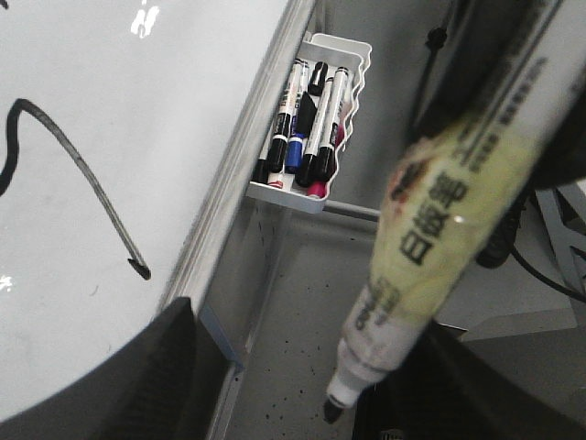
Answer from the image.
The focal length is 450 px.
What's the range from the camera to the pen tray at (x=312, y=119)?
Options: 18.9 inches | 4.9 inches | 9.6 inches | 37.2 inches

18.9 inches

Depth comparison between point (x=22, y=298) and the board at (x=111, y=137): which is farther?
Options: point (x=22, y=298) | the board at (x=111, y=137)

the board at (x=111, y=137)

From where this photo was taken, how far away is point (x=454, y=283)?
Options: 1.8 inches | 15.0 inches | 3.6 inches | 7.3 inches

3.6 inches

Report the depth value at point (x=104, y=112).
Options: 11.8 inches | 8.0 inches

8.0 inches

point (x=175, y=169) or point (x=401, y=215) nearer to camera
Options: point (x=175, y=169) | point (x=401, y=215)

point (x=401, y=215)

